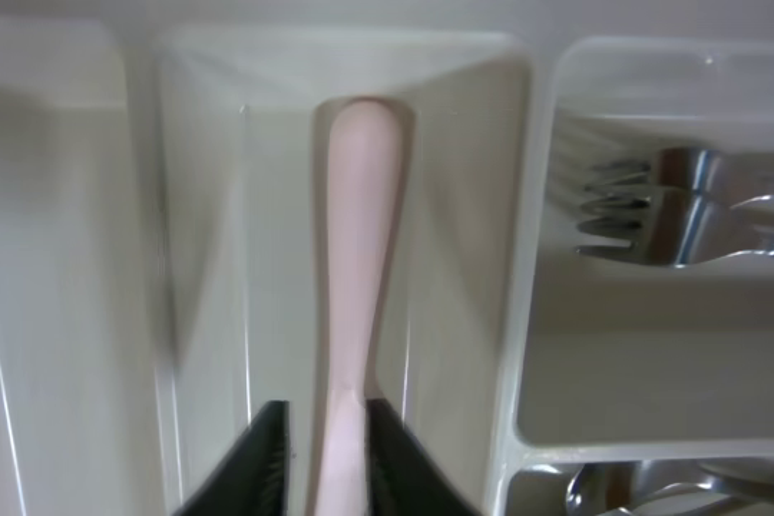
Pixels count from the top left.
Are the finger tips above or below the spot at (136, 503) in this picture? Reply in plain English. In the picture, the finger tips are above the spot at (136, 503).
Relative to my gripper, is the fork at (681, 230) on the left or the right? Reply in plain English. That's right.
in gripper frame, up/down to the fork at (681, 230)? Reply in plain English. Target offset 0.7in up.
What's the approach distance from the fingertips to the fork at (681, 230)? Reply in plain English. Estimated 2.5in.
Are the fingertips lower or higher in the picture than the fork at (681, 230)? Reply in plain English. The fingertips are lower in the picture.
